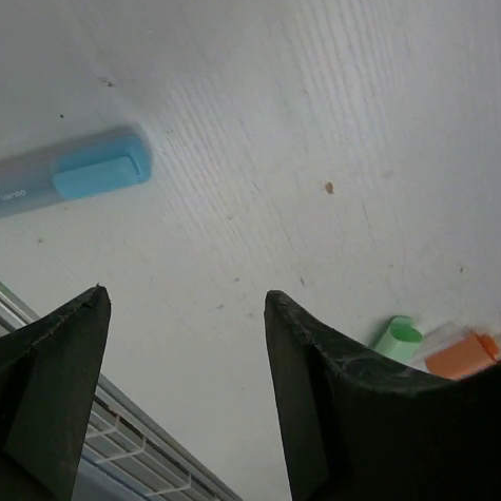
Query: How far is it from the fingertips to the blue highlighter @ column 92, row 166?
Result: 84 mm.
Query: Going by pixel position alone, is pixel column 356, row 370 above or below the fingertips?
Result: Below.
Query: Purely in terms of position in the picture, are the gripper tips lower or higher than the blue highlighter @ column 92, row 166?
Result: Lower.
